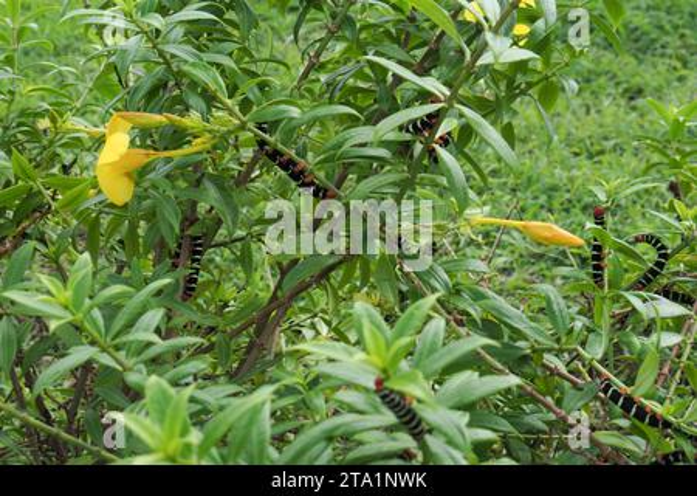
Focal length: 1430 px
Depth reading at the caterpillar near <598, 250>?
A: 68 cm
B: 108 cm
B
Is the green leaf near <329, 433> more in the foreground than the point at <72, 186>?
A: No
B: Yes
B
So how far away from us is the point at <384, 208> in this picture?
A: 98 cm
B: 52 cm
A
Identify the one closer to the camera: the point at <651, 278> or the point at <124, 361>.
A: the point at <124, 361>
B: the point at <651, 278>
A
